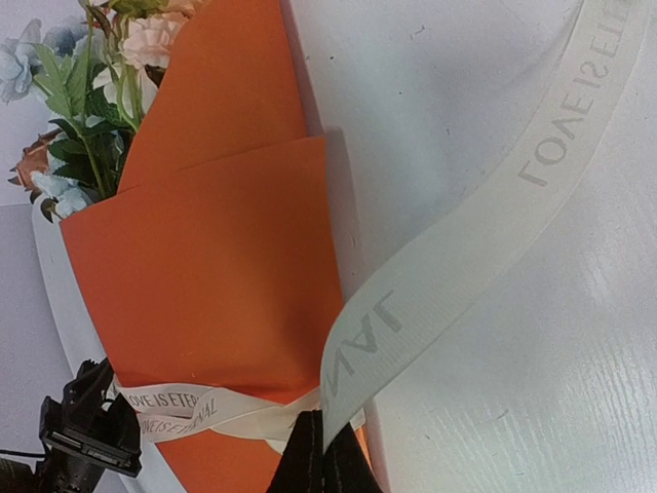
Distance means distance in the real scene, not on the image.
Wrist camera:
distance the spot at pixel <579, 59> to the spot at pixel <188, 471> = 31 centimetres
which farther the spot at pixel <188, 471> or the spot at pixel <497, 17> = the spot at pixel <188, 471>
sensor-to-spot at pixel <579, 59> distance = 8 centimetres
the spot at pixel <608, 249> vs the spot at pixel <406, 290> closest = the spot at pixel <608, 249>
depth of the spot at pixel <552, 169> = 10 centimetres
